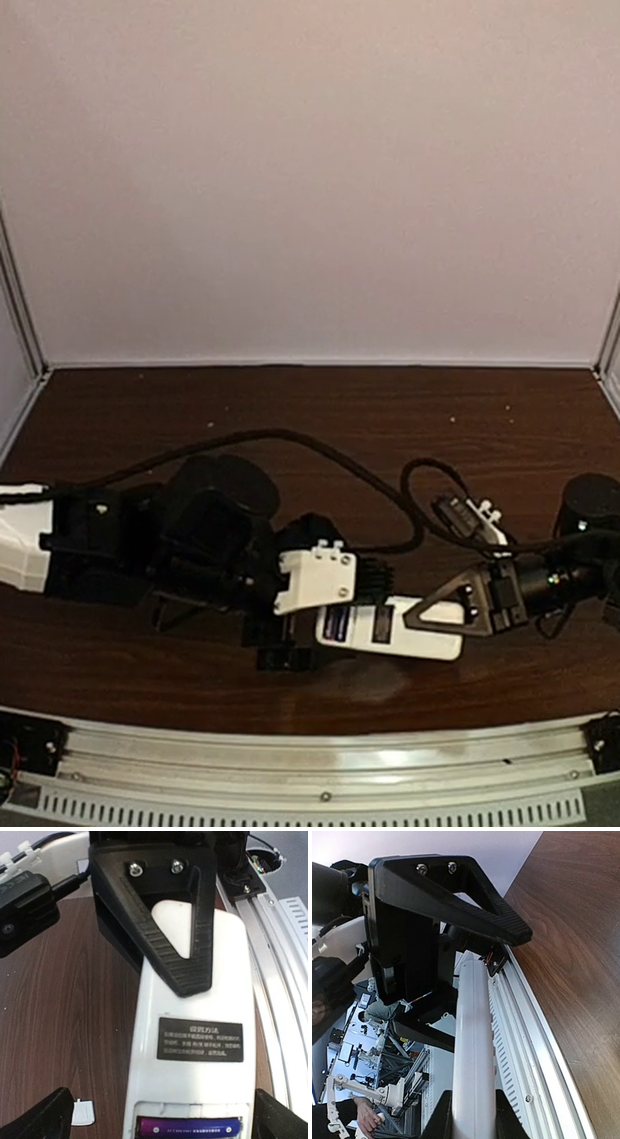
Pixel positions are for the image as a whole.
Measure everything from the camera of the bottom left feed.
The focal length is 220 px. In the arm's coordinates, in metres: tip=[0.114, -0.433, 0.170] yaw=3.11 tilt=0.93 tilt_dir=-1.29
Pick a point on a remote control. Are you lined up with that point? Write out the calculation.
Remote control: pixel (204, 1004)
Spot straight below the gripper: (160, 1103)
Gap right in the picture ~ 0.026 m
Gap up in the picture ~ 0.040 m
Picture right, in the arm's axes = (cos(yaw), sin(yaw)) = (cos(3.11), sin(3.11)) = (-1.000, 0.032)
Picture up, in the arm's axes = (-sin(yaw), cos(yaw)) = (-0.032, -1.000)
Move = gap right * picture right + gap up * picture up = 0.026 * (-1.000, 0.032) + 0.040 * (-0.032, -1.000) = (-0.027, -0.039) m
Target = tip + move = (0.114, -0.433) + (-0.027, -0.039) = (0.087, -0.472) m
Distance to move = sqrt((-0.027)**2 + (-0.039)**2) = 0.047 m
Lined up (within 0.02 m)? 0.047 >= 0.02, so no
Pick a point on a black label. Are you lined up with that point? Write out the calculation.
Black label: pixel (200, 1039)
Spot straight below the gripper: (160, 1103)
Gap right in the picture ~ 0.023 m
Gap up in the picture ~ 0.026 m
Picture right, in the arm's axes = (cos(yaw), sin(yaw)) = (cos(3.11), sin(3.11)) = (-1.000, 0.032)
Picture up, in the arm's axes = (-sin(yaw), cos(yaw)) = (-0.032, -1.000)
Move = gap right * picture right + gap up * picture up = 0.023 * (-1.000, 0.032) + 0.026 * (-0.032, -1.000) = (-0.024, -0.025) m
Target = tip + move = (0.114, -0.433) + (-0.024, -0.025) = (0.090, -0.458) m
Distance to move = sqrt((-0.024)**2 + (-0.025)**2) = 0.035 m
Lined up (within 0.02 m)? 0.035 >= 0.02, so no
